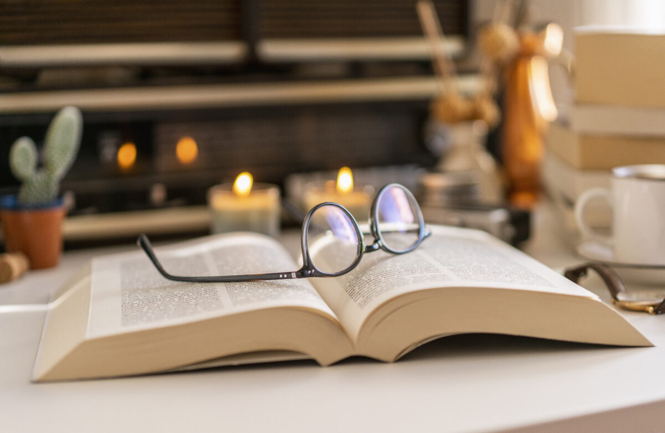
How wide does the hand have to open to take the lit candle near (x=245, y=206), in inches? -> About 1.9 inches.
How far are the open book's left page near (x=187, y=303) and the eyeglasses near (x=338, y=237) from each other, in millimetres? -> About 98 millimetres.
